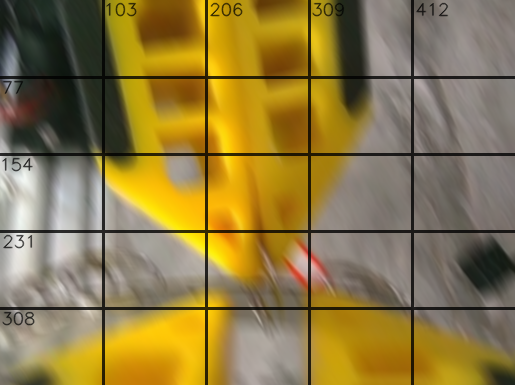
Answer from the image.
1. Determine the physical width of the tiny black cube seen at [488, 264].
1.4 inches.
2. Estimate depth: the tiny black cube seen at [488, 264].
15.6 inches.
